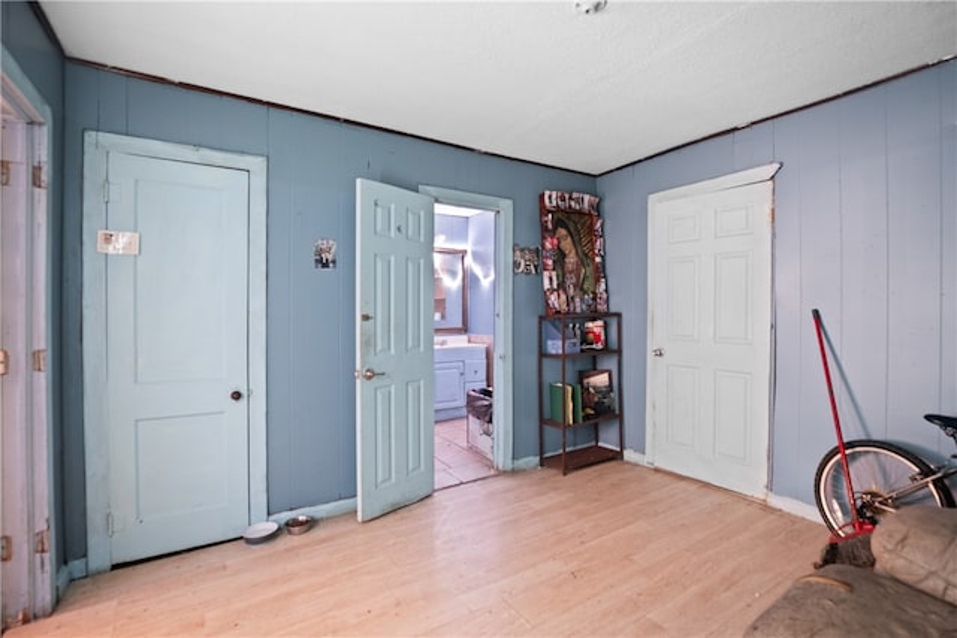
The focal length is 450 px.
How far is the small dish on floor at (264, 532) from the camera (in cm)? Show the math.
Edge pixels: (242, 537), (280, 526)
Actual span ≈ 22.1 cm
Span in pixels = √((280 - 242)² + (537 - 526)²) = 40 px
Distance from the camera = focal length × actual span / span in pixels = 450 × 22.1 / 40 = 248.6 cm
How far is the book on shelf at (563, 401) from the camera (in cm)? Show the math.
Edge pixels: (565, 383), (565, 424)
Actual span ≈ 33.8 cm
Span in pixels = 424 - 383 = 41 px
Distance from the camera = focal length × actual span / span in pixels = 450 × 33.8 / 41 = 371.0 cm
